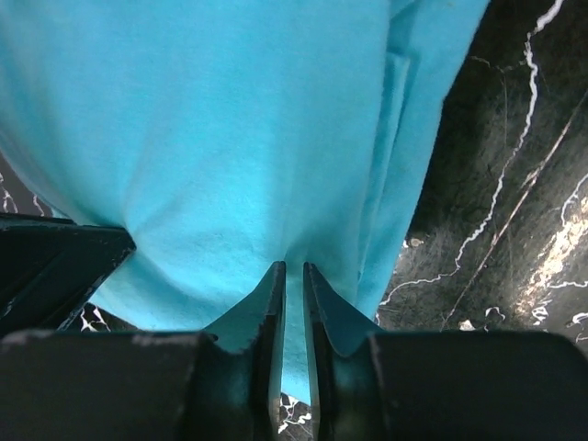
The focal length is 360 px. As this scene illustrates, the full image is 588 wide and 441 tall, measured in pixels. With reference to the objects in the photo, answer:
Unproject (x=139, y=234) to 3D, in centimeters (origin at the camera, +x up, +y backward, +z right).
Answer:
(-0.5, -17.5, -7.7)

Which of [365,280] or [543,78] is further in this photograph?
[365,280]

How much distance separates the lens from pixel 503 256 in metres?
0.14

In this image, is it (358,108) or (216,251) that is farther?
(216,251)

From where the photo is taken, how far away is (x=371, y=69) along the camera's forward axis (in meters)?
0.12

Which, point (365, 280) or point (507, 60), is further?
point (365, 280)

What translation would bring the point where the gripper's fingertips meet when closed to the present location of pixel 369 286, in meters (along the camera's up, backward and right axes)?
(-0.007, -0.003, 0.032)

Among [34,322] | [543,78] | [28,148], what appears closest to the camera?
[543,78]

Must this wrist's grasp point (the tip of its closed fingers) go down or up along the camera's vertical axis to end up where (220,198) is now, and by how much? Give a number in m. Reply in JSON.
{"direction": "up", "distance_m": 0.030}

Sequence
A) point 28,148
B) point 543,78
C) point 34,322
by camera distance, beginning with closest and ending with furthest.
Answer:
point 543,78, point 34,322, point 28,148

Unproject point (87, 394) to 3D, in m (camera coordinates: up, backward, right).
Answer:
(-0.015, -0.031, -0.018)

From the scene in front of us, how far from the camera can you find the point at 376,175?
13.1 centimetres

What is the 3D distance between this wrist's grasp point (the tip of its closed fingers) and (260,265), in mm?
17

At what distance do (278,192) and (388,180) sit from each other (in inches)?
1.67

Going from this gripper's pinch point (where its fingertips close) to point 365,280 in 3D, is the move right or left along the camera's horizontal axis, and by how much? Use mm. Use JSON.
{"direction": "right", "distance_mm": 30}

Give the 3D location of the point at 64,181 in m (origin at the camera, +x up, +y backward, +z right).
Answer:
(0.021, -0.174, -0.114)

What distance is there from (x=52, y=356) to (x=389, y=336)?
0.104 ft

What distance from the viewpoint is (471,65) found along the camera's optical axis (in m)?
0.12

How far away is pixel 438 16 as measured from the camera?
110 millimetres

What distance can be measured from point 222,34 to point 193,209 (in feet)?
0.23

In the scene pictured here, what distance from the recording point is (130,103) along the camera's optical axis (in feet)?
0.48

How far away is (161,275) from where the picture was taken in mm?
183

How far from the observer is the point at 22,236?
0.14 metres

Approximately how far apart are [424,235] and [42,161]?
0.18 metres

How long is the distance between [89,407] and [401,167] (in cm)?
12.1

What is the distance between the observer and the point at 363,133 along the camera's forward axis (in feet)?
0.41

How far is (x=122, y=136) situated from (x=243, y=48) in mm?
68
